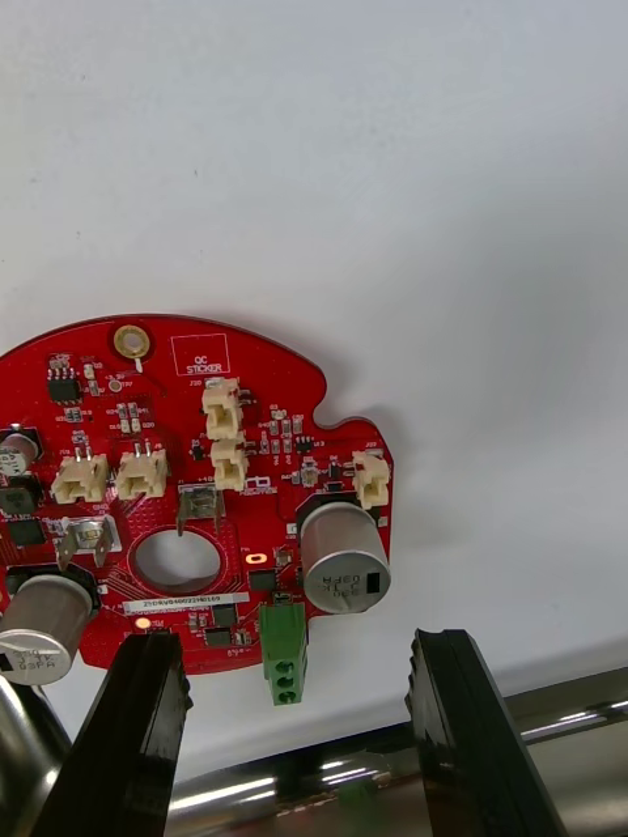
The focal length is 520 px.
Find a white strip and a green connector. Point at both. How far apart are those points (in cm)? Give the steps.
White strip: at (182, 603), depth ≈ 11.5 cm
Green connector: at (284, 637), depth ≈ 11.2 cm
Gap across the image ≈ 2.4 cm
Depth gap = 11.5 - 11.2 = 0.3 cm
Total distance = √(gap across the image² + depth gap²) = √(2.4² + 0.3²) = 2.4 cm
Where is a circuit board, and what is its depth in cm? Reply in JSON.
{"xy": [117, 394], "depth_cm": 9.1}
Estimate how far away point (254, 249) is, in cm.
9.8
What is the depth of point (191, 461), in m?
0.098
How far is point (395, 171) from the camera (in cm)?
9.5
